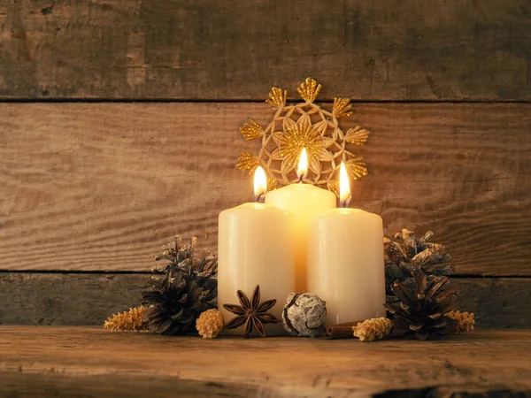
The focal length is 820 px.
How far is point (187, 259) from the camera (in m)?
0.65
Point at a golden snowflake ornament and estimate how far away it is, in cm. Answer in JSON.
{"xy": [303, 136], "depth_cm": 78.1}
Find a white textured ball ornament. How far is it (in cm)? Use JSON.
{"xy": [304, 315], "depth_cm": 59.3}
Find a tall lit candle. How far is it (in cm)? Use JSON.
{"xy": [255, 254], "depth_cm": 62.1}
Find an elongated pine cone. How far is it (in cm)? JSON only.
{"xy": [127, 320], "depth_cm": 64.1}
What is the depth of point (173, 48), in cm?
80.5
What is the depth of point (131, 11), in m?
0.81
